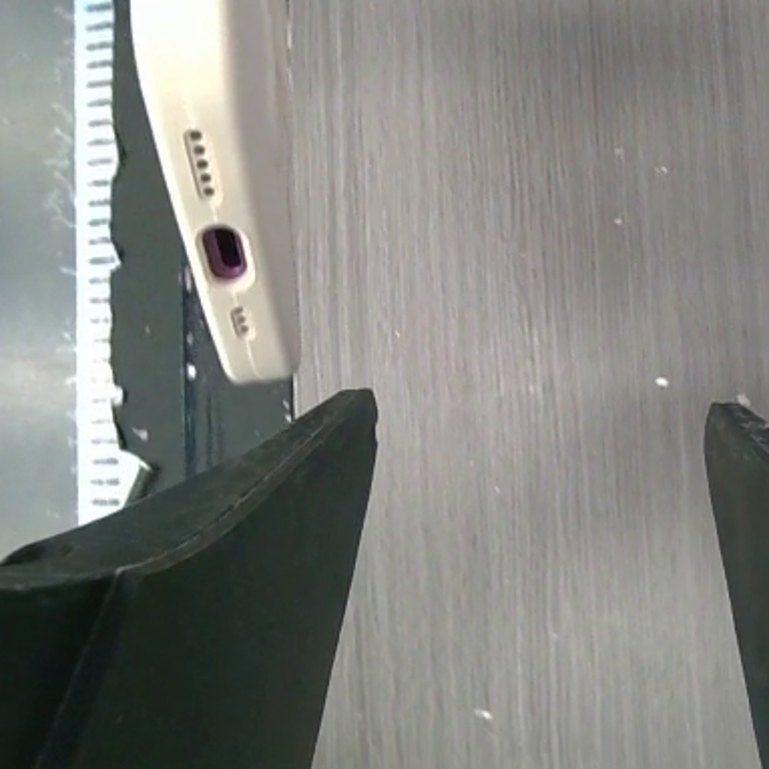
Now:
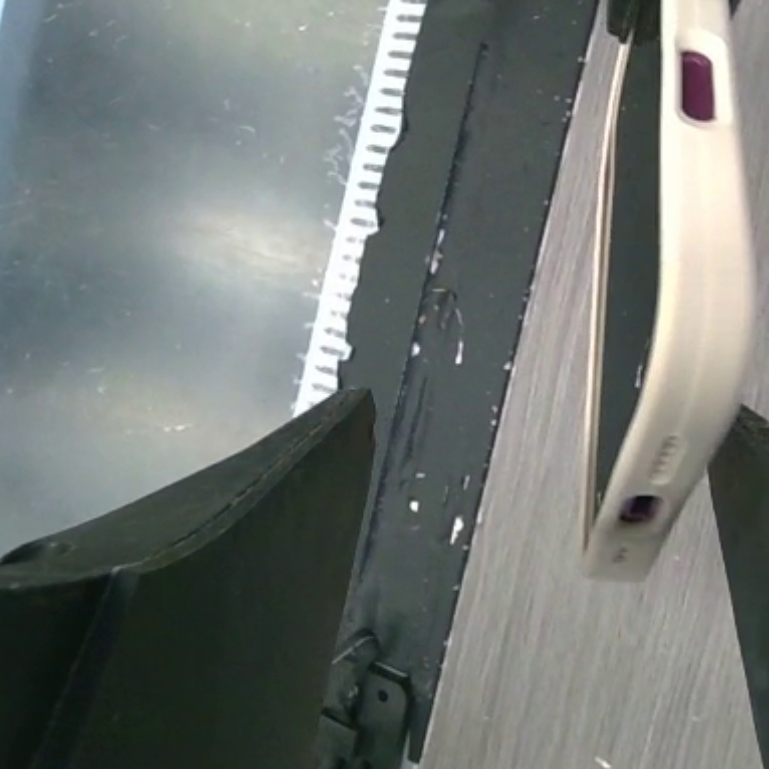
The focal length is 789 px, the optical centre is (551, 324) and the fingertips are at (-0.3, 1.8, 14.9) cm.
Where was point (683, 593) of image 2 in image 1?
[512, 520]
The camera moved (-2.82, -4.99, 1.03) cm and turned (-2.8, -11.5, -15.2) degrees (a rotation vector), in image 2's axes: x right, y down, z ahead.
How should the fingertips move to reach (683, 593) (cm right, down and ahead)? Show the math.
In image 1: (512, 520)
Lens distortion: small
With the camera's turn undone = (512, 520) rotated by (2.8, 11.5, 15.2) degrees = (624, 484)
Parallax in y = 484 - 593 = -109 px
Pixels from centre = 484 - 324 = 160 px
Depth = (focal length × move down - pixels from centre × move ahead) / parallax = (789 × (-4.99) - 160 × 1.03) / (-109) = (-3937.11 - 164.8) / (-109) = -4101.91 / (-109) = 37.6 cm
Right of the camera = (x - centre x) × depth / focal length = (683 - 551) × 37.6 / 789 = 6.3 cm
Down from the camera = (y - centre y) × depth / focal length = (593 - 324) × 37.6 / 789 = 12.8 cm
From the fingertips = (right, down, depth) - fingertips = (6.3, 12.8, 37.6) - (-0.3, 1.8, 14.9) = (6.6, 11.0, 22.7) cm
Is that point where the fingertips would close? no
